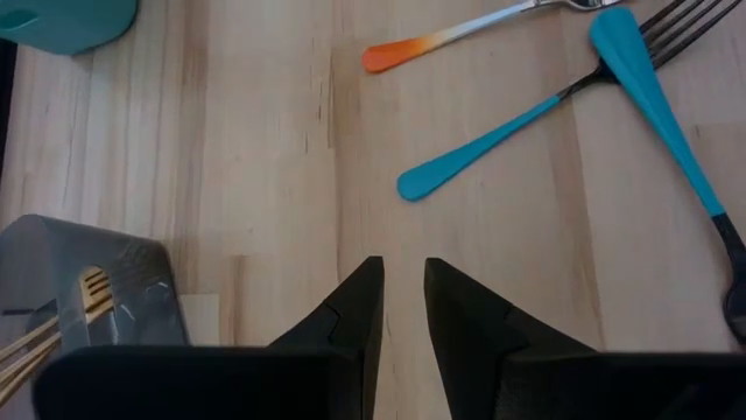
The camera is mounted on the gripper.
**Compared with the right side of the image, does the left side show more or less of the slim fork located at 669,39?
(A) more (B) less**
(B)

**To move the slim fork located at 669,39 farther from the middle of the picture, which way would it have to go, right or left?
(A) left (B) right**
(B)

